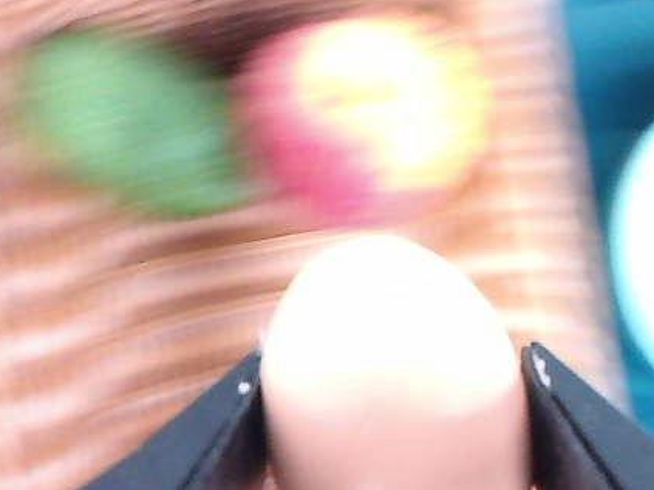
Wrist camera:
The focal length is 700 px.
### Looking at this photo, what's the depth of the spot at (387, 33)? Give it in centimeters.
Maybe 23.2 centimeters.

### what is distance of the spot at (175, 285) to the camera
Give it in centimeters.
The spot at (175, 285) sits about 28.3 centimeters away.

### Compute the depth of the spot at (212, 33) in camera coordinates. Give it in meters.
It's about 0.275 meters away.

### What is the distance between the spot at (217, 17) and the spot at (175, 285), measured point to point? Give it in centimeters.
They're about 10.4 centimeters apart.

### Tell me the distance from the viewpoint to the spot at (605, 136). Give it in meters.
Estimated at 0.306 meters.

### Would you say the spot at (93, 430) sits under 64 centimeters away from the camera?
Yes.

